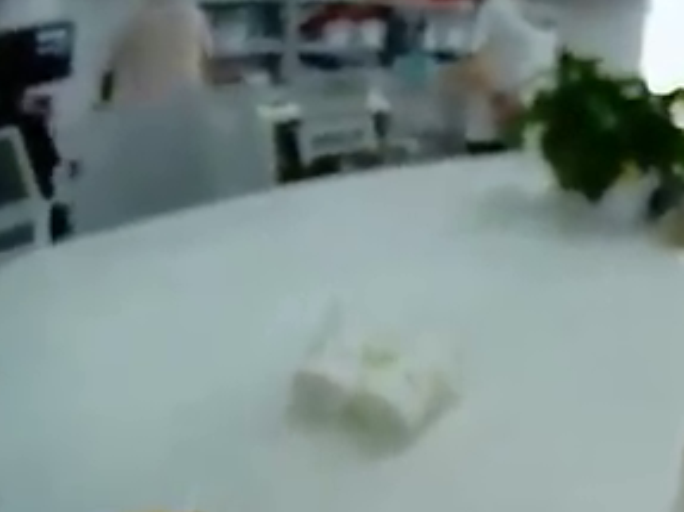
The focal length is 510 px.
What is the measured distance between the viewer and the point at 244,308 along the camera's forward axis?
2.049 ft

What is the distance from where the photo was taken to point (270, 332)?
0.562 meters

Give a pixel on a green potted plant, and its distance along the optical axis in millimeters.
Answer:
(620, 132), 688 millimeters

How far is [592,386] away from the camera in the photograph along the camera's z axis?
409 mm

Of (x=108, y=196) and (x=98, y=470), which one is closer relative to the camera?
(x=98, y=470)

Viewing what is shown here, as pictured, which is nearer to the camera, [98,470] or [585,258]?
[98,470]

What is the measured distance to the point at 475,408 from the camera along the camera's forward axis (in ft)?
1.332

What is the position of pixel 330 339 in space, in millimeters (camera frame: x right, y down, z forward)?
(-11, 70, 429)

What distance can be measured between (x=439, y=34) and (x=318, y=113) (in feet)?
11.231

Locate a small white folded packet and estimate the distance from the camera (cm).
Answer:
(372, 384), 37.7 cm

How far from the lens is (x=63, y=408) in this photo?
0.452 m

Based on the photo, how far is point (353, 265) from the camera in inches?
28.36

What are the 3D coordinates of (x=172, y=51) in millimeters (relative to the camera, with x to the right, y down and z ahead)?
(-825, -925, 2116)

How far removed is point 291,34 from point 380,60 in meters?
1.058

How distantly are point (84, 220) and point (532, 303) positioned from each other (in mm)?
924

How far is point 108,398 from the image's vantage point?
1.524 ft

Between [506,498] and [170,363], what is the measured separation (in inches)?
14.51

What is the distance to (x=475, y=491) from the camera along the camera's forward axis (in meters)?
0.319

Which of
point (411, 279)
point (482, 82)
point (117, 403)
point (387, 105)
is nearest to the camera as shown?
point (117, 403)
